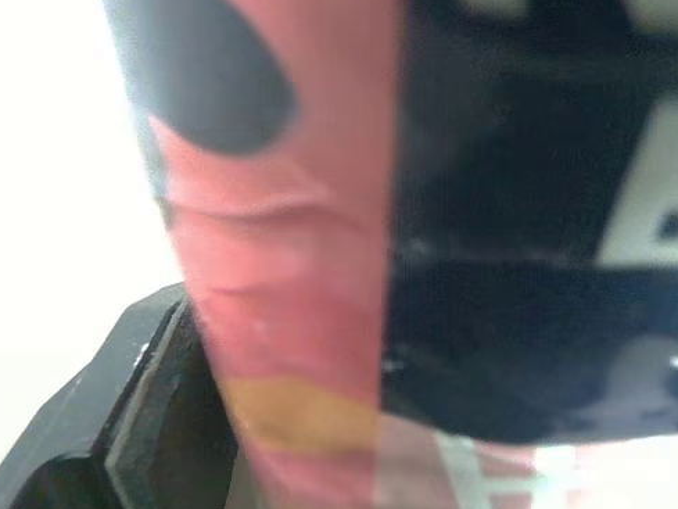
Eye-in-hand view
* **real distance the spot at pixel (203,361) to the spot at pixel (203,395):** 0.4 cm
* **the spot at pixel (203,395) distance to camera:** 7.0 cm
* **nearest to cam (the spot at pixel (419,144)|the spot at pixel (203,361)):** The spot at pixel (419,144)
